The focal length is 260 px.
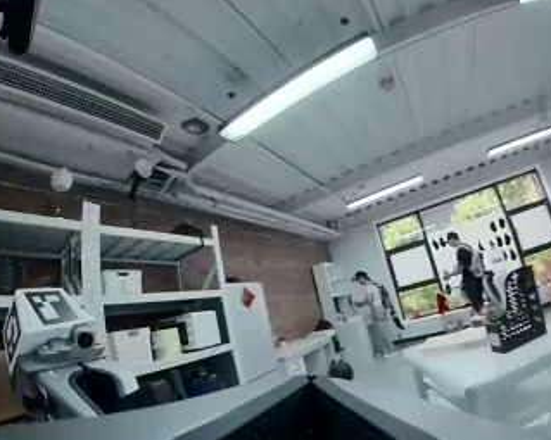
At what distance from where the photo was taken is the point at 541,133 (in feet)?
7.70

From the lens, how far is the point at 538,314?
734mm

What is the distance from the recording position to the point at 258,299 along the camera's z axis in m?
2.42

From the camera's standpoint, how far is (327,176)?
3.77 metres

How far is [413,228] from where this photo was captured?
454.4 cm

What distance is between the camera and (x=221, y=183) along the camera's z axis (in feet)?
11.29

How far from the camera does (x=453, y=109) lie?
2552 millimetres

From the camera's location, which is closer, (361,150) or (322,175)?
(361,150)

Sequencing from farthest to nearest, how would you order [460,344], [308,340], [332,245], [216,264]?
[332,245] → [308,340] → [216,264] → [460,344]

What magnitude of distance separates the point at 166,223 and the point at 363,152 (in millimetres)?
2533

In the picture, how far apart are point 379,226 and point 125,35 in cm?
486.5

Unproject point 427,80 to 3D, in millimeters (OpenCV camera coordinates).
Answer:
(1409, -1388, 2125)

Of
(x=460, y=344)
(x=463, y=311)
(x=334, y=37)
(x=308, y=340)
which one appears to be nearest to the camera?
(x=460, y=344)

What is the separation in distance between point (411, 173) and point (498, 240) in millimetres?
2040

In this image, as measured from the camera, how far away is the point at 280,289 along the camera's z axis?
379.0 cm

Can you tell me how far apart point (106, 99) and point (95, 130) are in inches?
10.63

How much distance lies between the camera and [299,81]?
62.57 inches

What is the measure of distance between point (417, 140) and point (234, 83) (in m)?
2.48

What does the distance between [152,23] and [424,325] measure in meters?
5.57

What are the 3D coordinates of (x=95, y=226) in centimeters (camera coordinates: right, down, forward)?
(-108.7, 2.3, 145.8)

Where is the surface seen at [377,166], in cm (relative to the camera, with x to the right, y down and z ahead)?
(142.0, -78.1, 349.8)

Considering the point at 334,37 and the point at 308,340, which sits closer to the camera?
the point at 334,37

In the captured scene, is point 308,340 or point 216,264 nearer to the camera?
point 216,264
